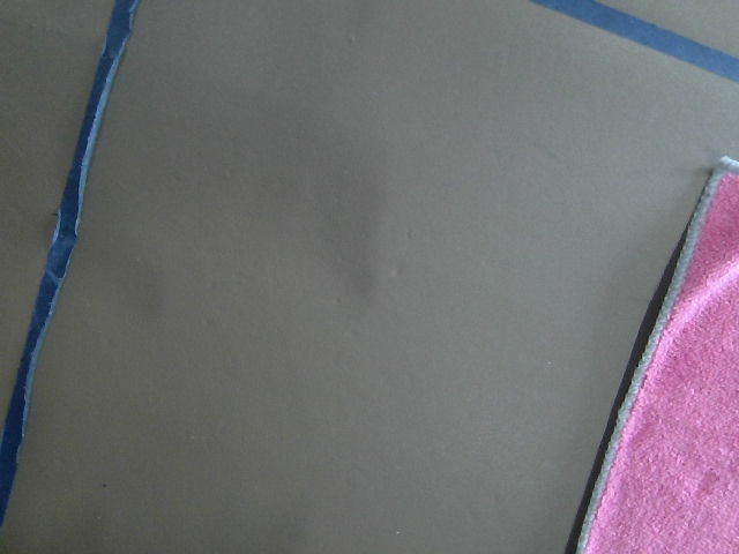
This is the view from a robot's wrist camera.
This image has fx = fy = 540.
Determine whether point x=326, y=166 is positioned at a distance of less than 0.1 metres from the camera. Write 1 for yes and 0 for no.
0
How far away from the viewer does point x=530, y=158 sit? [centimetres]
I'd estimate 24.4 centimetres.
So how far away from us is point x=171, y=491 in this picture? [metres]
Its depth is about 0.246 metres.
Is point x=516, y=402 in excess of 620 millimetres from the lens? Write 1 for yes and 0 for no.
0
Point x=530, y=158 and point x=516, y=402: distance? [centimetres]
Around 11.5 centimetres.
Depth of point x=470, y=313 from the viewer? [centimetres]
Estimated at 25.1 centimetres.
